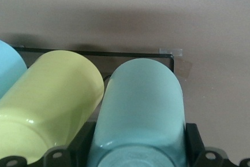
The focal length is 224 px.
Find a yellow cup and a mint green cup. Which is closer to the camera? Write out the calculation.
Yellow cup: at (42, 107), depth ≈ 15.6 cm
Mint green cup: at (138, 126), depth ≈ 11.8 cm
Compare the depths: 11.8 < 15.6
Answer: mint green cup
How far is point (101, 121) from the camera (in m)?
0.133
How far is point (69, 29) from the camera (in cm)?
28.9
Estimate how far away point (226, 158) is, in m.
0.114
